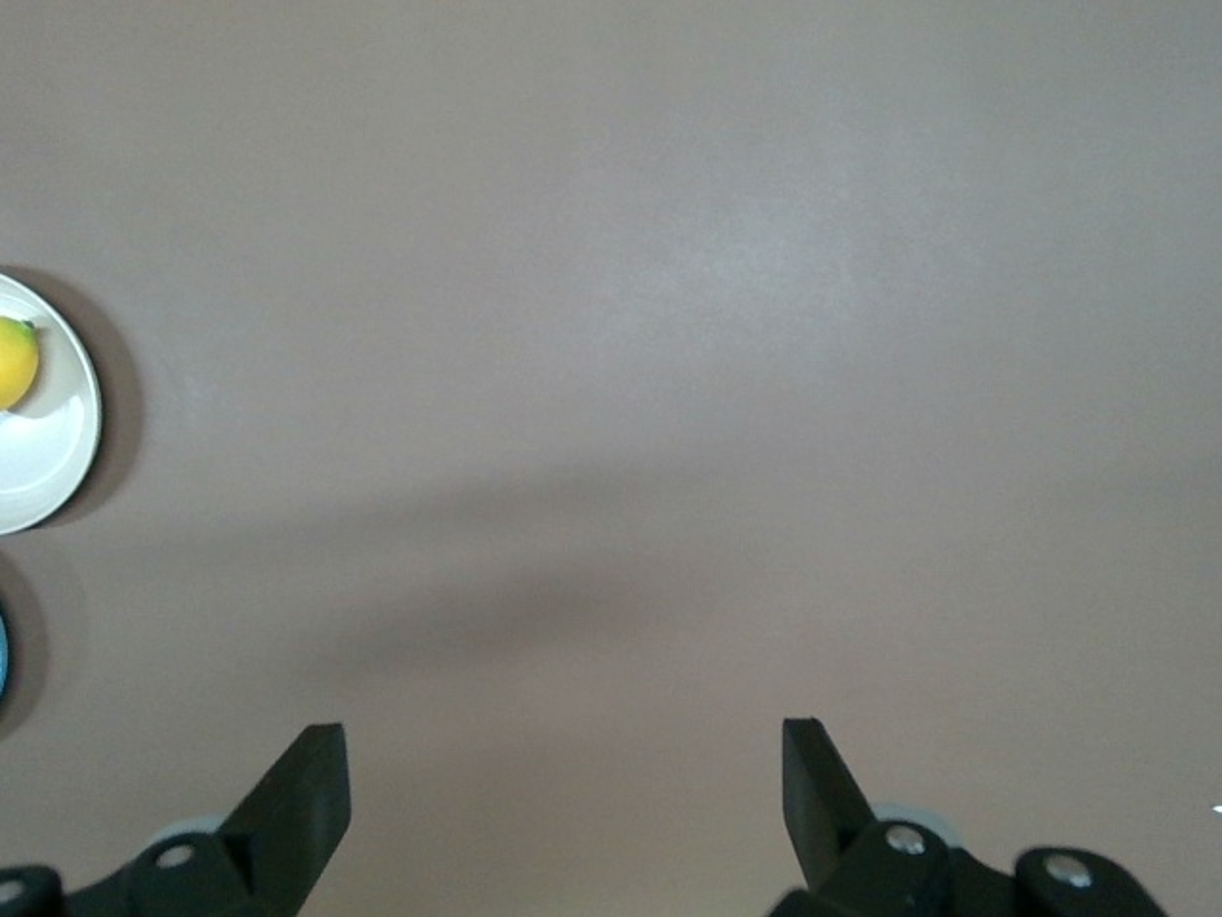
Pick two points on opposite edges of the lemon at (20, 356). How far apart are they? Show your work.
Real span: about 5.5 cm
Endpoints: (20, 321), (20, 400)
Span in pixels = 400 - 321 = 79 px
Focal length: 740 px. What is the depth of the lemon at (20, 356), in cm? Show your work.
Depth = focal length * real span / span in pixels = 740 * 5.5 / 79 = 51.5 cm
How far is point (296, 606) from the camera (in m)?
0.569
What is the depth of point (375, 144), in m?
0.524
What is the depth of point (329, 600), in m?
0.568
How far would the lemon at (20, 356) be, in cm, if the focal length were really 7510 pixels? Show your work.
Depth = focal length * real span / span in pixels = 7510 * 5.5 / 79 = 522.8 cm
